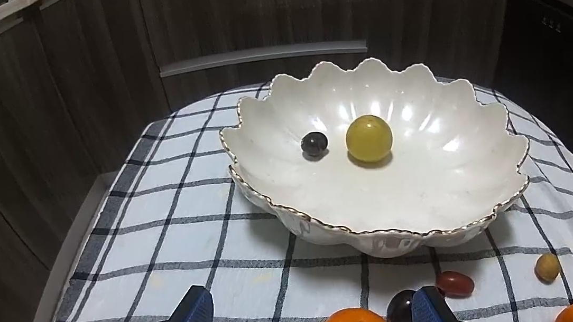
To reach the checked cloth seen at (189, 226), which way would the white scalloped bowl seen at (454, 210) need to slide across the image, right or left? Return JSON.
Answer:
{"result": "left"}
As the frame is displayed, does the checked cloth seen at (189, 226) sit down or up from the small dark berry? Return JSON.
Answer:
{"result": "down"}
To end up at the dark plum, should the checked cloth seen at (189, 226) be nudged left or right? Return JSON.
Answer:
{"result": "right"}
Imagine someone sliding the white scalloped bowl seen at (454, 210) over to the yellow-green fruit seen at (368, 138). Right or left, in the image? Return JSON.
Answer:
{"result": "left"}
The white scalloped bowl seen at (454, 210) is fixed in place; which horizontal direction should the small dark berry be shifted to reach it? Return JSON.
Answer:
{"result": "right"}
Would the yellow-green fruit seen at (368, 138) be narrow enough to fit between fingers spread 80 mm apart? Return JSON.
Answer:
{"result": true}
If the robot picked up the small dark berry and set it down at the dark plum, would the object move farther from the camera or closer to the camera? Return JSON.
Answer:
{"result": "closer"}
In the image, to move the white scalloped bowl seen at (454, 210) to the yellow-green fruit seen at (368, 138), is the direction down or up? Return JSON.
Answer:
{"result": "up"}
